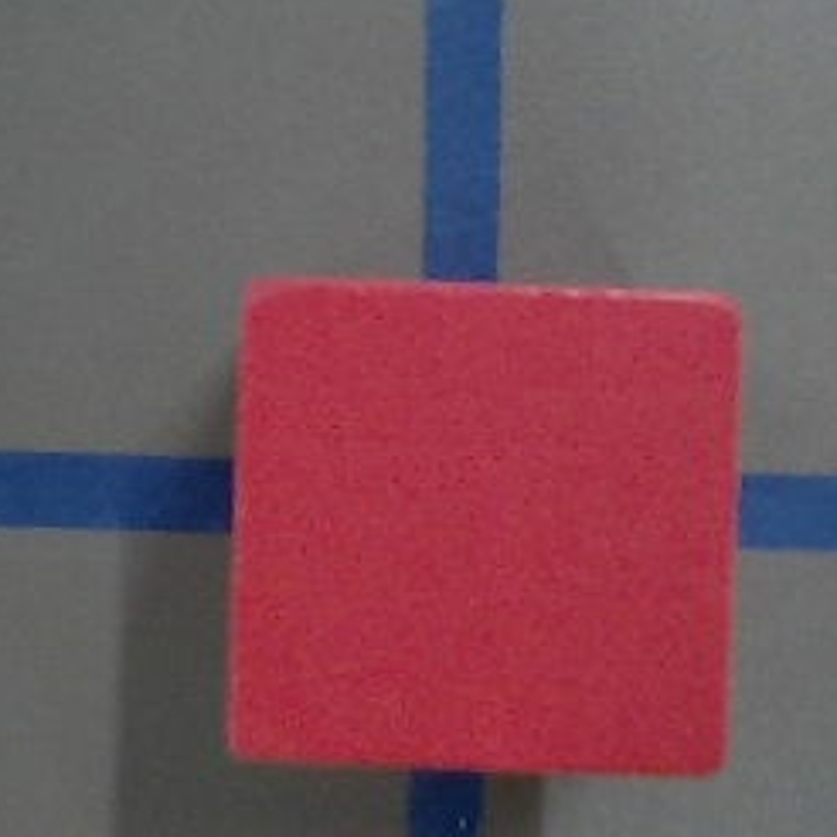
What does the red block near (484, 518) measure across? -> 5.0 centimeters
